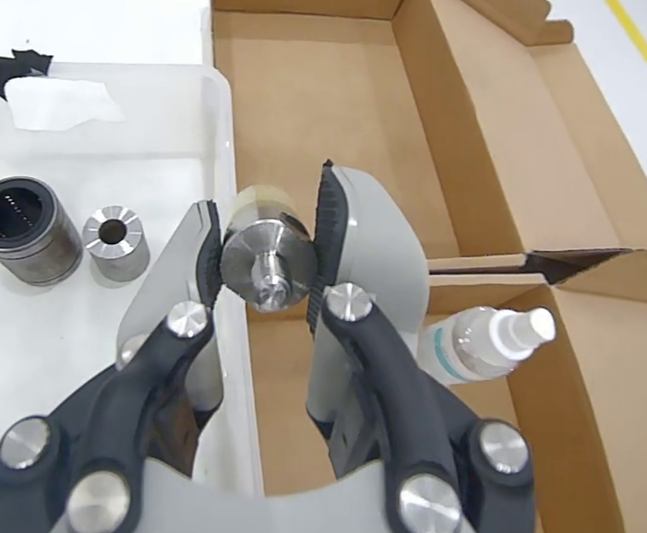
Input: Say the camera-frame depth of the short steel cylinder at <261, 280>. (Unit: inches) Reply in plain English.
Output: The short steel cylinder at <261, 280> lies at roughly 4.2 inches from the camera.
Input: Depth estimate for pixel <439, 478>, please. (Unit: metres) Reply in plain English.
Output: Seen from the camera, pixel <439, 478> lies at a depth of 0.067 metres.
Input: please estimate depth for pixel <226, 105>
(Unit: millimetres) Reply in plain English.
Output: From where the picture was taken, pixel <226, 105> is about 277 millimetres away.
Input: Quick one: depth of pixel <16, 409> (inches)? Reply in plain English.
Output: Along the camera's viewing axis, pixel <16, 409> is 11.0 inches out.
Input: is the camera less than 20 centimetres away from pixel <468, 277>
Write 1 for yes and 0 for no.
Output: 0
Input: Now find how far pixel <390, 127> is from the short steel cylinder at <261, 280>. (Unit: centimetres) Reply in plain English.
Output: Between the short steel cylinder at <261, 280> and pixel <390, 127>, the distance is 35.4 centimetres.
